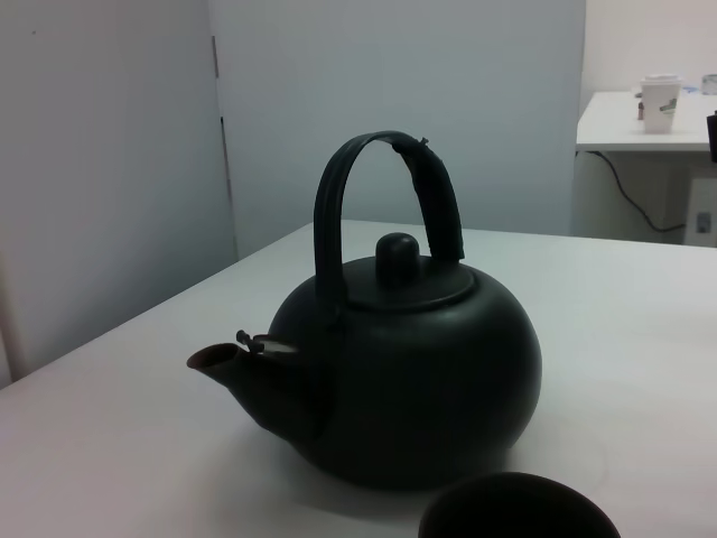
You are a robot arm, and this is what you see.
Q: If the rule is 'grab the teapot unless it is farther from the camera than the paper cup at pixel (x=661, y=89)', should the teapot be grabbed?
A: Yes
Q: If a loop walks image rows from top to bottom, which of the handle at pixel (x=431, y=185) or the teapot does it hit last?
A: The teapot
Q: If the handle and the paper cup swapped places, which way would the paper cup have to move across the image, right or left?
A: Left
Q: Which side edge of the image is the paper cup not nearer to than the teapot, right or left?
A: Left
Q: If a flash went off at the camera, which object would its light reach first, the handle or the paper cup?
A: The handle
